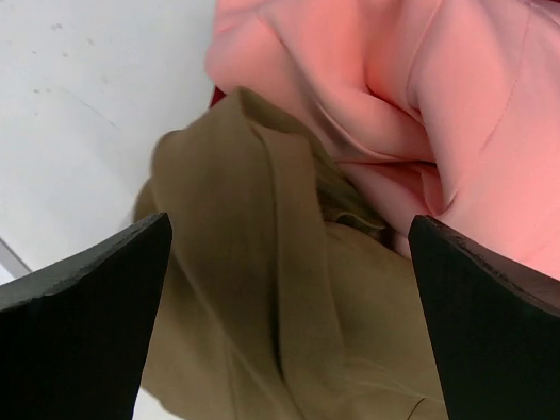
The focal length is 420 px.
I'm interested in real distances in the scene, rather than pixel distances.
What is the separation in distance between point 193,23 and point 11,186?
0.27 m

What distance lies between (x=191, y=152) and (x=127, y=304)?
15.4 cm

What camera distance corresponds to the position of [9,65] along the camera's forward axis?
0.47 m

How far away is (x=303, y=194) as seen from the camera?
23.0 cm

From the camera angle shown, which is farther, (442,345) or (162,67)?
(162,67)

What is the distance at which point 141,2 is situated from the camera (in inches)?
17.68

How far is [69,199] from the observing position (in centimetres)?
44.5

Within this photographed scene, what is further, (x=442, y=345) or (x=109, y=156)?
(x=109, y=156)

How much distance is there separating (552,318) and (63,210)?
47.0cm

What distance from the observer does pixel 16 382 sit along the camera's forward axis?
0.219ft

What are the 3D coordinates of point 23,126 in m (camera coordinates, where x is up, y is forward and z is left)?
(0.095, 0.460, 0.289)

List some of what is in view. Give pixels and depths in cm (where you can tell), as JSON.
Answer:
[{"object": "tan-brown skirt", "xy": [263, 316]}, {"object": "salmon-pink cloth", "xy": [475, 123], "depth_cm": 17.3}]

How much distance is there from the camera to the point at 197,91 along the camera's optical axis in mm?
431

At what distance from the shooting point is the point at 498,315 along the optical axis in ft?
0.31

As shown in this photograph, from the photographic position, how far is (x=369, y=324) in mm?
169

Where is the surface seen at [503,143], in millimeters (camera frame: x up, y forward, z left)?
(29, 172, -95)

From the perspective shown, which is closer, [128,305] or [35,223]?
[128,305]

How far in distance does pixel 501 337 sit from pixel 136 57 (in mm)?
453
